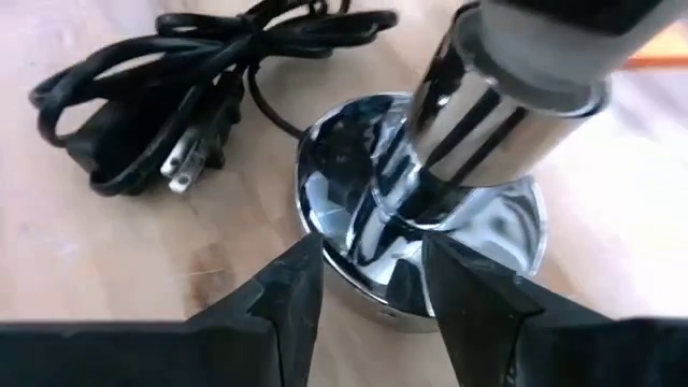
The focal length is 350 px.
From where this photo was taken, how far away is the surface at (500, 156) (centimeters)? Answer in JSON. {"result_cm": 8.9}
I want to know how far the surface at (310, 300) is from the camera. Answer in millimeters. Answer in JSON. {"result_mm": 84}
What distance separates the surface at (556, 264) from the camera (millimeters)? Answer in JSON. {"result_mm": 145}
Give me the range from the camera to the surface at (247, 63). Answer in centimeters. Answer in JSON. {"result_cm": 15.5}
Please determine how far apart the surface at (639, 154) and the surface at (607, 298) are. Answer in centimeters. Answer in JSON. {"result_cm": 9.6}
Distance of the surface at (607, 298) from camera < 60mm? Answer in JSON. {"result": false}
